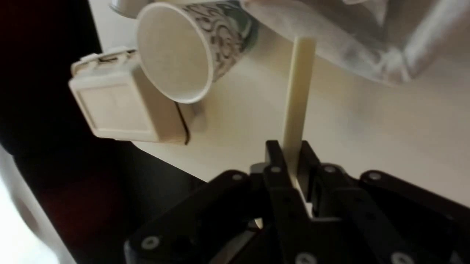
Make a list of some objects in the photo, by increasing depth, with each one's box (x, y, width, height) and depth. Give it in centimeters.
1. clear plastic bag: [241, 0, 229, 84]; 18.1 cm
2. white cup: [137, 1, 121, 102]; 28.7 cm
3. beige plastic box: [69, 47, 120, 97]; 40.3 cm

